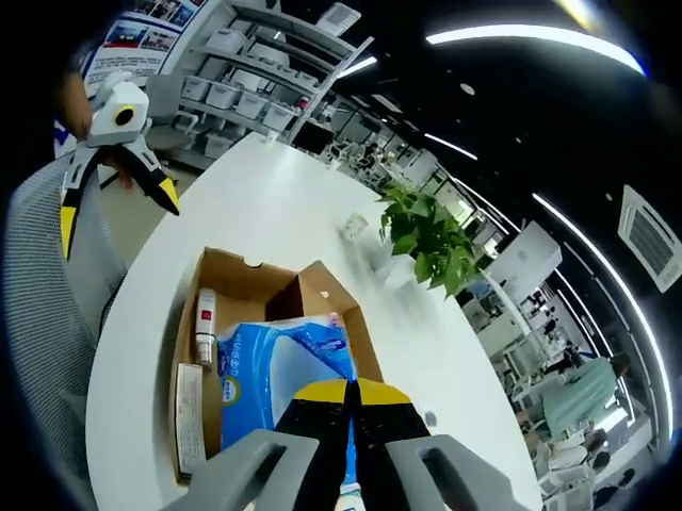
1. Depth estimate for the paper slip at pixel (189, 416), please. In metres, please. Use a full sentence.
The range from the camera to the paper slip at pixel (189, 416) is 0.135 metres.
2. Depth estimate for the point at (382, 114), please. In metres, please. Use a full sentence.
The range from the camera to the point at (382, 114) is 5.244 metres.
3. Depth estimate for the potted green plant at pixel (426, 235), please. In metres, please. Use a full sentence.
The range from the camera to the potted green plant at pixel (426, 235) is 0.580 metres.
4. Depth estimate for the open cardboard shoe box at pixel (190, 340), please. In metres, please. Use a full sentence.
The range from the camera to the open cardboard shoe box at pixel (190, 340) is 0.237 metres.
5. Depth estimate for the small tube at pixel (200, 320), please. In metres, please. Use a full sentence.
The range from the camera to the small tube at pixel (200, 320) is 0.245 metres.
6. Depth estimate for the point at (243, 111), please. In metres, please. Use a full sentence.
The range from the camera to the point at (243, 111) is 1.560 metres.
